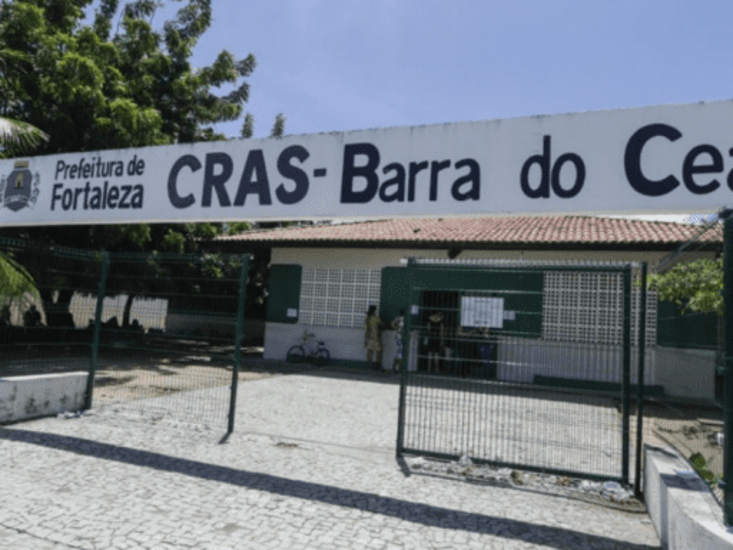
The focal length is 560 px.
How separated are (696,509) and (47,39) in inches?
581

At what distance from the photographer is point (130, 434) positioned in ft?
20.2

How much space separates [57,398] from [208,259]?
268 cm

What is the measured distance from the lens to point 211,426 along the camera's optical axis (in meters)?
6.72

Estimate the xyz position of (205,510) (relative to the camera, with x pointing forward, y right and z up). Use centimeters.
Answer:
(404, -115, -169)

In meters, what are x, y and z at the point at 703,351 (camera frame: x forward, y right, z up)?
(3.98, 2.48, -0.56)

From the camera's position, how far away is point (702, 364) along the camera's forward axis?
3909 mm

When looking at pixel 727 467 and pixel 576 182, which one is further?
pixel 576 182

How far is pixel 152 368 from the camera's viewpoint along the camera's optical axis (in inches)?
469

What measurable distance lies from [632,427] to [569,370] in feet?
7.22

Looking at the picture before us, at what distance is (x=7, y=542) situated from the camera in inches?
135

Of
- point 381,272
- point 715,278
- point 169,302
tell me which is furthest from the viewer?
point 381,272

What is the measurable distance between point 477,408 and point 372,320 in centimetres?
572

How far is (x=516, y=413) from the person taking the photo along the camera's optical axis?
25.5 ft

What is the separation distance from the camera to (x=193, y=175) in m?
6.15

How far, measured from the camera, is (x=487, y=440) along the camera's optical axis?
6.38 meters

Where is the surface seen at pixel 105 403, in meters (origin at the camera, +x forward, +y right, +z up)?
(7.70, -3.53, -1.74)

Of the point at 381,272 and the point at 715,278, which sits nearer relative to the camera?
the point at 715,278

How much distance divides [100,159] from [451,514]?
217 inches

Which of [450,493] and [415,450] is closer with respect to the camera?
[450,493]

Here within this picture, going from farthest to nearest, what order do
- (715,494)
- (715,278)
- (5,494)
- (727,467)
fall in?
(715,278) → (5,494) → (715,494) → (727,467)

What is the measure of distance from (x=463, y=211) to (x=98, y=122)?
35.0 feet

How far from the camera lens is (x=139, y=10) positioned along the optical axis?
17562 millimetres
